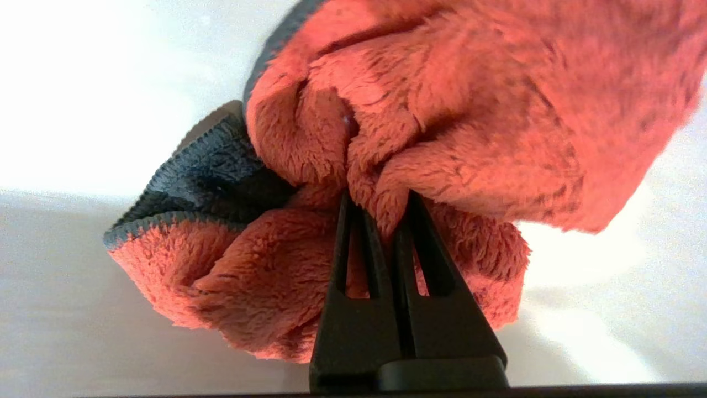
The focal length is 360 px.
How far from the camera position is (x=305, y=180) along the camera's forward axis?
11.5 centimetres

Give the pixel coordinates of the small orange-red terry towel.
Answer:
(442, 122)
